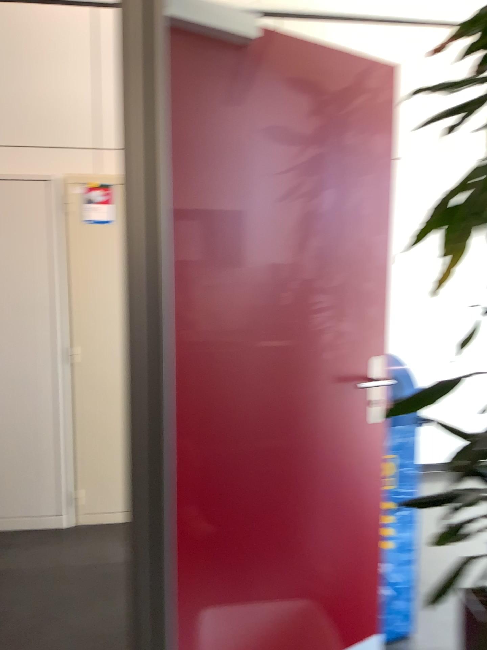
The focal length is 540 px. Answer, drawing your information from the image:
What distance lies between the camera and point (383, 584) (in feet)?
6.58

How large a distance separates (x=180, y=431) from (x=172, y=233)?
537 millimetres

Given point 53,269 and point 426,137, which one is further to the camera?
point 426,137

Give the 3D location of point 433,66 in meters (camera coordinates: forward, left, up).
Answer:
(3.38, -1.18, 1.60)

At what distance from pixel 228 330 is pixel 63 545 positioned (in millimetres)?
1860

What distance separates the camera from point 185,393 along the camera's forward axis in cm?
149

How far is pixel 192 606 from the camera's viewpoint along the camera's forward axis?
1.56 metres

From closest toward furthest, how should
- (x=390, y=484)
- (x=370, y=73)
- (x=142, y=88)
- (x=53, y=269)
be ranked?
(x=142, y=88)
(x=370, y=73)
(x=390, y=484)
(x=53, y=269)

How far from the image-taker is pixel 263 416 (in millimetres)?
1627

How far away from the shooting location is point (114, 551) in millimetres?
2689

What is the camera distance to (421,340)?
143 inches

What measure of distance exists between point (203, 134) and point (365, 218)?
628 mm

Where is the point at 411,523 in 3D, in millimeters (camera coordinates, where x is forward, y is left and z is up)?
(2062, -635, -762)

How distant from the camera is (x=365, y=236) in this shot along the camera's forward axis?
1.78 m

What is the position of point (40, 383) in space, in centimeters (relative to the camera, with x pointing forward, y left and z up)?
(288, 109, -32)

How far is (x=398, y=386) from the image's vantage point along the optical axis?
6.74 feet

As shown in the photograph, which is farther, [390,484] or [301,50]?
[390,484]

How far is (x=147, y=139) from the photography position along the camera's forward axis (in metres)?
1.23

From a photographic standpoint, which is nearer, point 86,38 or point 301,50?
point 301,50

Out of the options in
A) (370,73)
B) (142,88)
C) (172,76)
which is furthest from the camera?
(370,73)

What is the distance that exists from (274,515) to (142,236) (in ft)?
3.18

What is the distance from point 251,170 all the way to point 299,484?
0.98 meters

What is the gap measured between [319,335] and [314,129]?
0.63 meters
